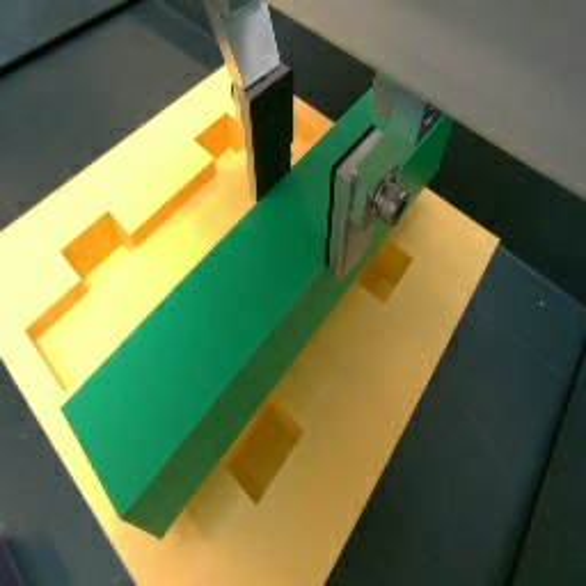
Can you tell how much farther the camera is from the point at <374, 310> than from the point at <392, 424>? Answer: ~2.7cm.
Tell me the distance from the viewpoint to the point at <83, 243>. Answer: ~21.8cm.
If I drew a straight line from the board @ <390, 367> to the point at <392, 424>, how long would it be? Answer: ~2.2cm.
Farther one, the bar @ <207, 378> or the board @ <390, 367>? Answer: The board.
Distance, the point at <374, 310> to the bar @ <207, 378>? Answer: ~10.9cm.
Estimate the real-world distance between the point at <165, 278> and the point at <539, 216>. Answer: ~26.0cm.
